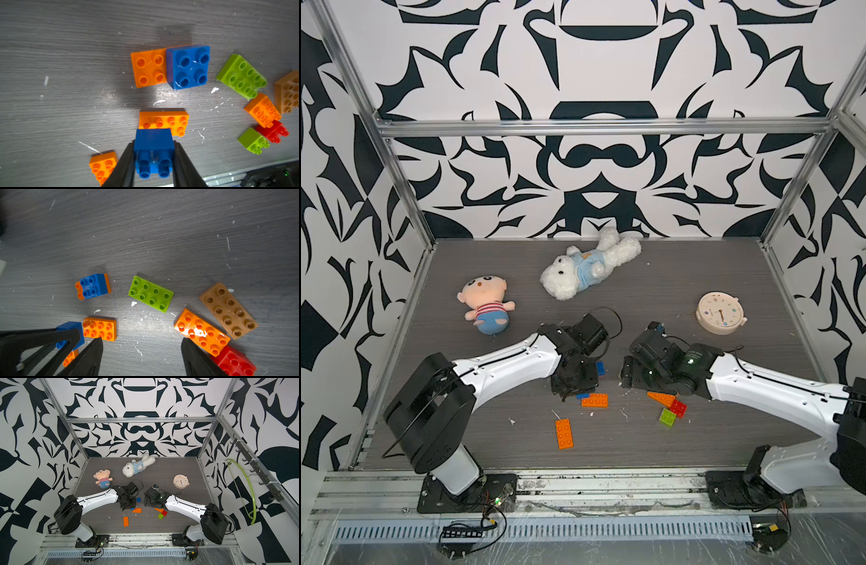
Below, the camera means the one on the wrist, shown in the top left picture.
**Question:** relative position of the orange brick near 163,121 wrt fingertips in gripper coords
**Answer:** Looks like 1 centimetre to the right, 0 centimetres up and 3 centimetres forward.

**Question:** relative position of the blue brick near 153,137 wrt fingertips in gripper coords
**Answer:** Looks like 0 centimetres to the right, 2 centimetres up and 1 centimetre back.

